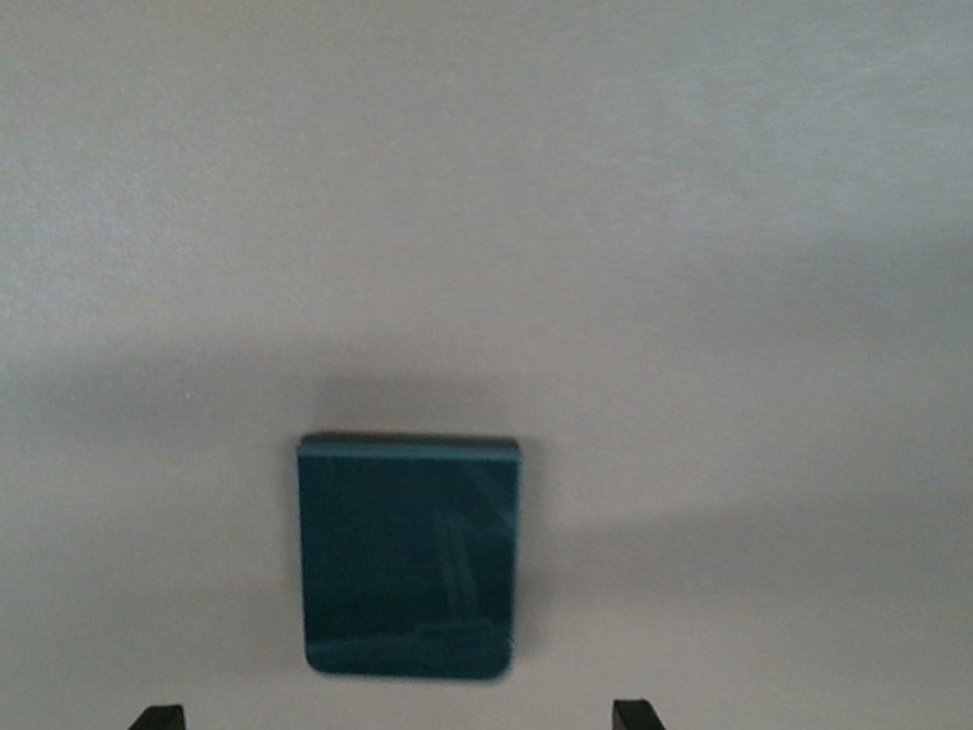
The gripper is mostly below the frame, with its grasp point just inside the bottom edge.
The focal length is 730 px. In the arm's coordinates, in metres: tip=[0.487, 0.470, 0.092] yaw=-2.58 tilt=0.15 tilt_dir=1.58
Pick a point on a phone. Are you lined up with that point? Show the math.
Phone: at (408, 554)
Spot straight below the gripper: (430, 584)
Error right in the picture: about -0.007 m
Error up in the picture: about 0.010 m
Picture right, in the arm's axes = (cos(yaw), sin(yaw)) = (cos(-2.58), sin(-2.58)) = (-0.846, -0.533)
Picture up, in the arm's axes = (-sin(yaw), cos(yaw)) = (0.533, -0.846)
Move = error right * picture right + error up * picture up = -0.007 * (-0.846, -0.533) + 0.010 * (0.533, -0.846) = (0.011, -0.005) m
New position = tip + move = (0.487, 0.470) + (0.011, -0.005) = (0.498, 0.465) m
Distance to move = sqrt(0.011^2 + (-0.005)^2) = 0.012 m
Lined up (within 0.02 m)? 0.012 < 0.02, so yes
